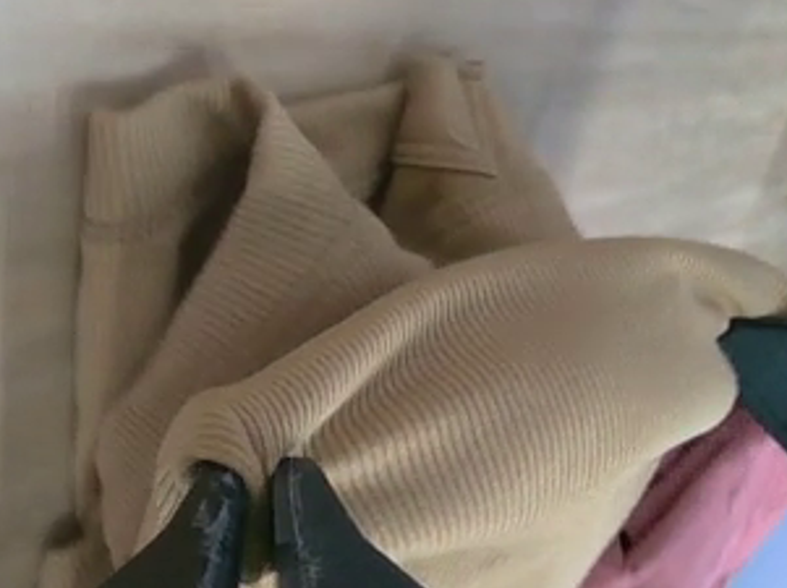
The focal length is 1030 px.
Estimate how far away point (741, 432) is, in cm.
47.8
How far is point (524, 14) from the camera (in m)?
0.251
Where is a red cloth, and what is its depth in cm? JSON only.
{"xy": [720, 492], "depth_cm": 45.9}
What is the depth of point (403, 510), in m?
0.161
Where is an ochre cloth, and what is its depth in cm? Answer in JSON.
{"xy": [349, 283], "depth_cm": 18.2}
